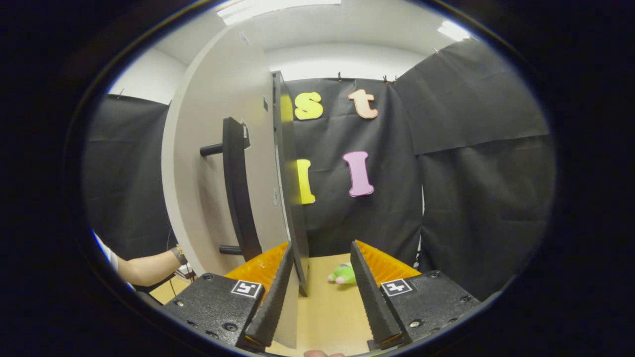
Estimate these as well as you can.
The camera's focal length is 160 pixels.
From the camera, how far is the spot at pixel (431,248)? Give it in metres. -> About 0.765 metres.
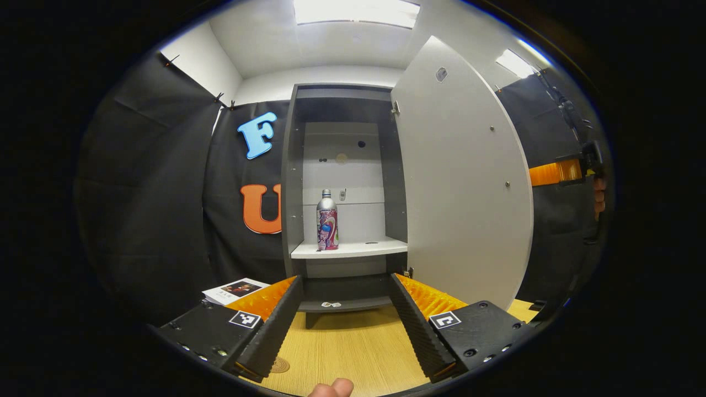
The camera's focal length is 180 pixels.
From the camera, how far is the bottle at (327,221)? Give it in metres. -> About 0.484 metres.
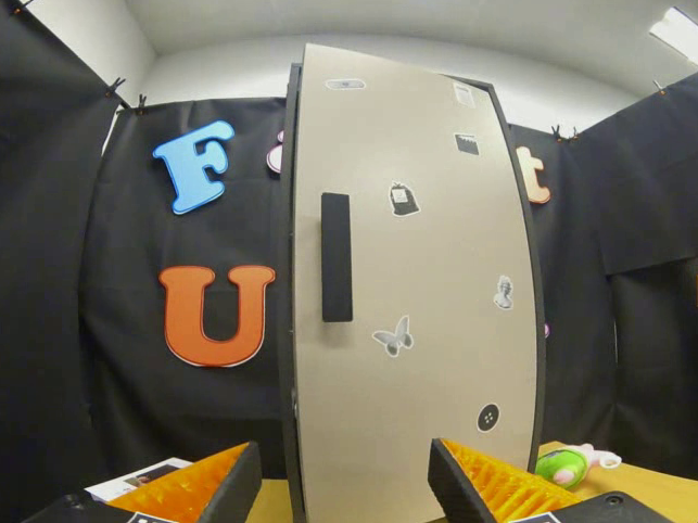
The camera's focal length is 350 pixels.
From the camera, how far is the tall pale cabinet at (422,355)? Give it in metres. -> About 0.368 metres.
